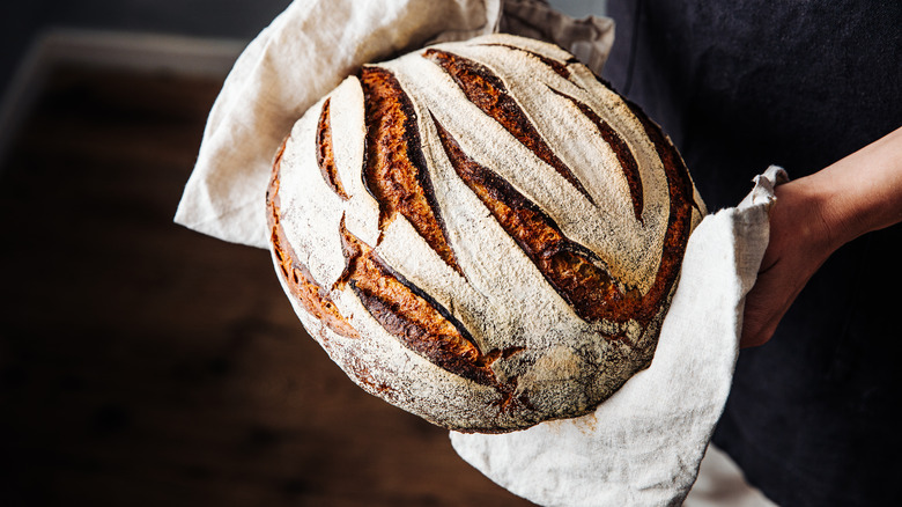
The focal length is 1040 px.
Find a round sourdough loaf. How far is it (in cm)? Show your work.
Pixel: (482, 233)
Endpoints: (271, 184), (677, 278)
Size in pixels = √((677 − 271)² + (278 − 184)²) = 417 px
Real size ≈ 24.0 cm
Distance = focal length × real size / size in pixels = 1040 × 24.0 / 417 = 59.9 cm
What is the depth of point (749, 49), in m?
0.718
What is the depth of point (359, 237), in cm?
59.1
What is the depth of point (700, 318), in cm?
58.3
